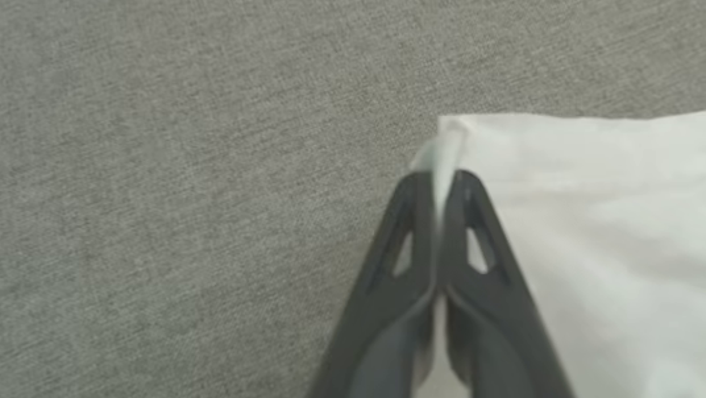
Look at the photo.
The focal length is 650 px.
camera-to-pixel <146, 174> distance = 17.4 cm
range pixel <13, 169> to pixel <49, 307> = 3.9 cm
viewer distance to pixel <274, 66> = 18.4 cm
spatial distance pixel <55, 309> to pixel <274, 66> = 8.3 cm
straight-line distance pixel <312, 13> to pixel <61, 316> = 10.5 cm
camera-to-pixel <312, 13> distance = 19.1 cm
